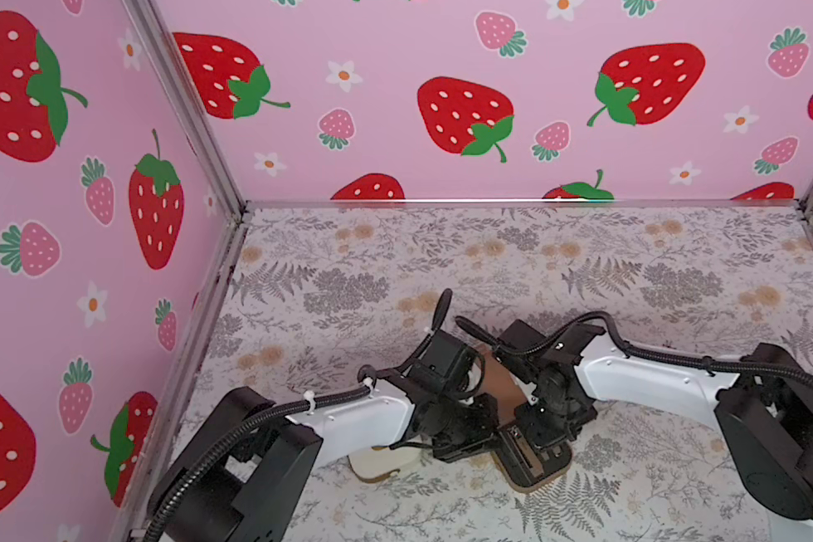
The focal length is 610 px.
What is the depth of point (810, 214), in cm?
126.0
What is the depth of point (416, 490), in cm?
87.1
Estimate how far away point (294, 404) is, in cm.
51.8
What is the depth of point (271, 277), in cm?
111.8
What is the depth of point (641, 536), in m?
0.832
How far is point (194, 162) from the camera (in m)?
1.134
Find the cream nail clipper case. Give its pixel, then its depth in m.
(373, 463), 0.874 m
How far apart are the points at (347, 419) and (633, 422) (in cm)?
52.6
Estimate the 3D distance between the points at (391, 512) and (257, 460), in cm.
38.9
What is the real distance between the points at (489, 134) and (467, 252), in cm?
22.8
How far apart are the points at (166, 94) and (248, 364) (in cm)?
47.6
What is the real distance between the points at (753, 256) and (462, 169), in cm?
58.3
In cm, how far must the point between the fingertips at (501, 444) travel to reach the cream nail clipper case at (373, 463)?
18.7
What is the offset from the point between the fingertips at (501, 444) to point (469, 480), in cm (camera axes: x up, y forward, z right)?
-4.8, -1.7, -4.7
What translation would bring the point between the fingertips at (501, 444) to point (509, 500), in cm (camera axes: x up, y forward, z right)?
-6.8, -3.7, 1.1
